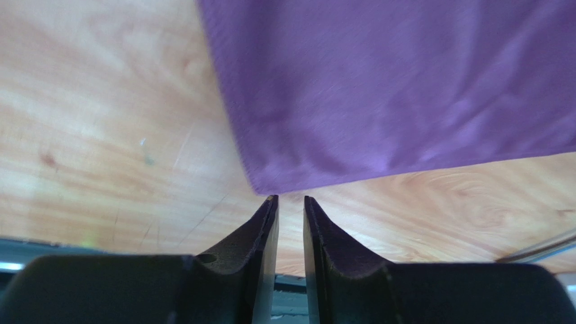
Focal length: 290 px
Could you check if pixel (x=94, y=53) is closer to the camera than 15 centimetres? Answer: Yes
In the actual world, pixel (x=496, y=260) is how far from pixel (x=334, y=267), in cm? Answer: Best guess: 39.0 centimetres.
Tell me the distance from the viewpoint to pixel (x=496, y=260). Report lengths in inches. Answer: Somewhere near 13.9 inches.
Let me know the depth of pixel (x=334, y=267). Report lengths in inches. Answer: It's about 2.5 inches away.
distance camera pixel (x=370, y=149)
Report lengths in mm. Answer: Maybe 167 millimetres.
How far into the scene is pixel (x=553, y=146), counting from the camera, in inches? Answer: Approximately 7.4 inches.
